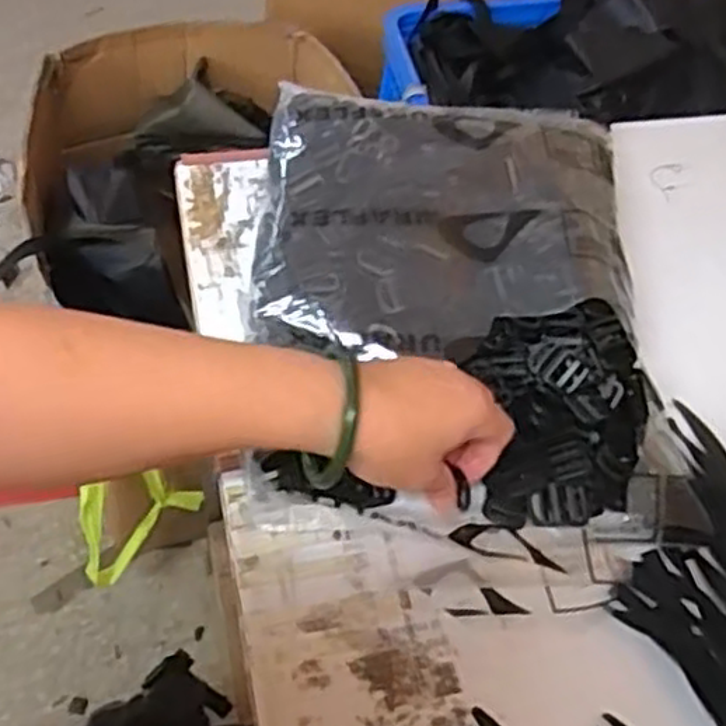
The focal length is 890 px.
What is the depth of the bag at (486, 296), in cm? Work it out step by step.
Opposite edges: (473, 110), (477, 553)
True span ≈ 28.9 cm
Span in pixels = √((477 - 473)² + (553 - 110)²) = 443 px
Distance = focal length · true span / span in pixels = 890 · 28.9 / 443 = 58.1 cm
